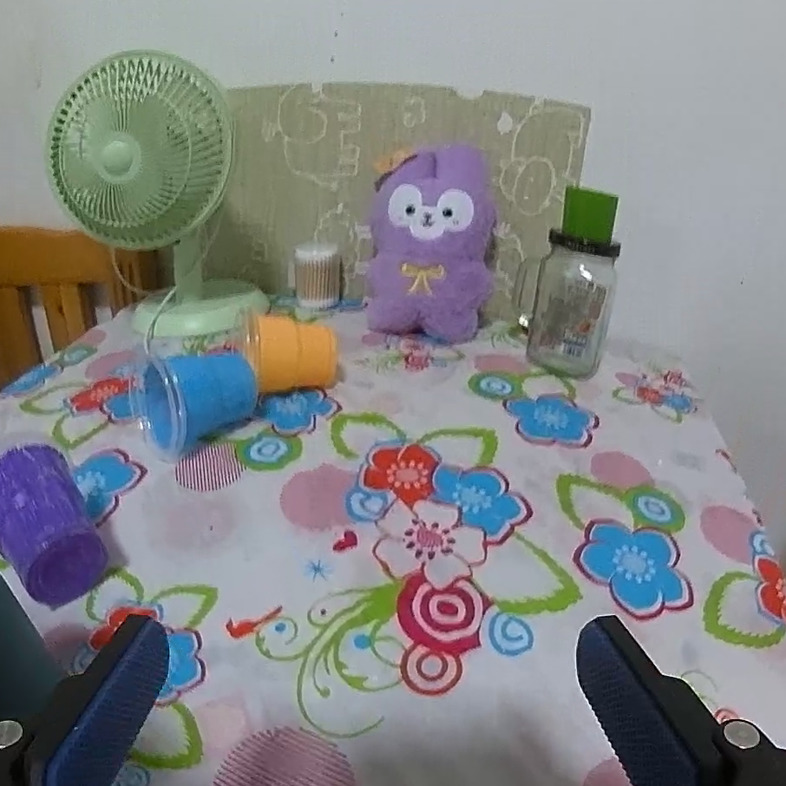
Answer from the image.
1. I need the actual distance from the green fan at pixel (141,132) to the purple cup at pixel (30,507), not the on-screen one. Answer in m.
0.377
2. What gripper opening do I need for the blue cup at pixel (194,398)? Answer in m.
0.060
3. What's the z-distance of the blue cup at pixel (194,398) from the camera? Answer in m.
0.350
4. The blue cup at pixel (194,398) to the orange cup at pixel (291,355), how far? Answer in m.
0.099
